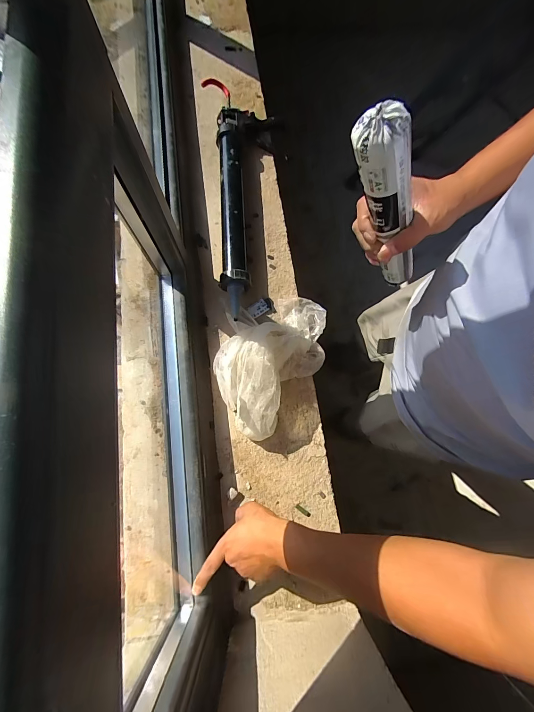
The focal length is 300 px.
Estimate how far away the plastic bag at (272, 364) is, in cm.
57.4
